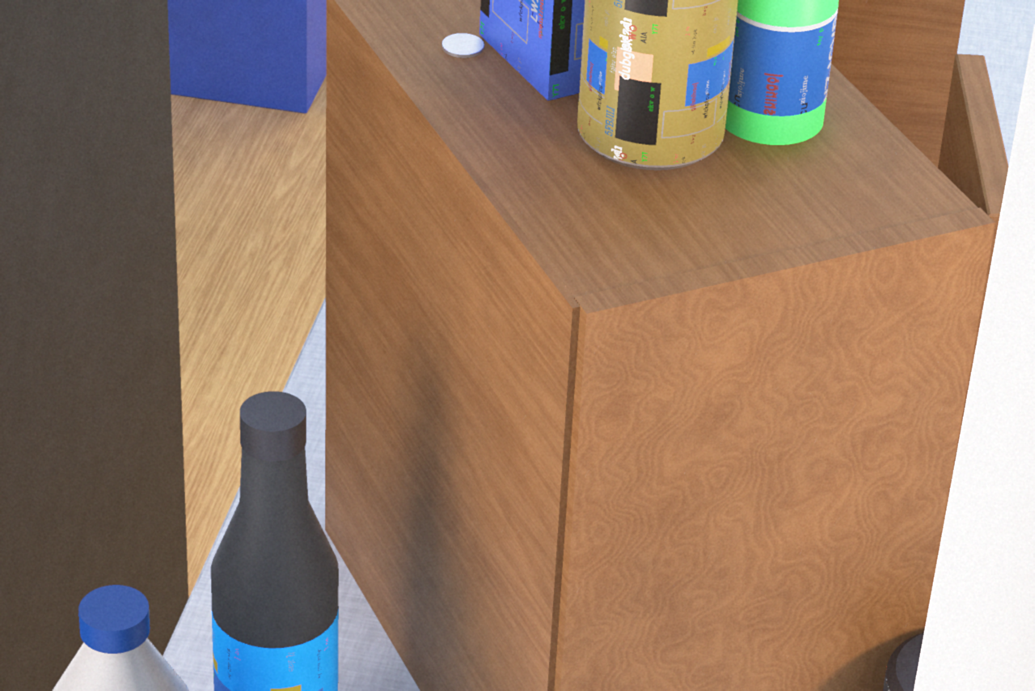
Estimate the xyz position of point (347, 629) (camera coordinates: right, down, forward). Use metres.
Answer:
(-0.090, 0.151, 1.487)

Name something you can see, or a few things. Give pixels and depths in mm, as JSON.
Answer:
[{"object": "bottle", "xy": [274, 565], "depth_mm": 1282}]

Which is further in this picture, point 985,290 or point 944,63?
point 944,63

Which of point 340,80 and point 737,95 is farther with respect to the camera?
point 340,80

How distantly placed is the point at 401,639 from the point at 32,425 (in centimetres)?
74.8

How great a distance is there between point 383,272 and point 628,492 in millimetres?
214

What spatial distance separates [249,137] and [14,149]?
1.608m

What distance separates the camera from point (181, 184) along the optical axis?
350.4cm

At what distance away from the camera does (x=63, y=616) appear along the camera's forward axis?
2.297 meters

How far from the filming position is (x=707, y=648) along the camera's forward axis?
1.290 metres

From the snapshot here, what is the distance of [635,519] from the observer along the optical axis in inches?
48.10

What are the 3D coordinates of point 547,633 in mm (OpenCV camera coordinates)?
(14, 129, 1254)

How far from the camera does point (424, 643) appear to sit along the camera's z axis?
4.678 ft

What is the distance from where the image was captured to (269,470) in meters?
1.260

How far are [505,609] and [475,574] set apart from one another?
35 mm

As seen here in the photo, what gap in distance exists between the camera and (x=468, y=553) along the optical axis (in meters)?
1.332

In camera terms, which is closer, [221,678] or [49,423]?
[221,678]

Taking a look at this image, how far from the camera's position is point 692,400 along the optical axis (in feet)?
3.921
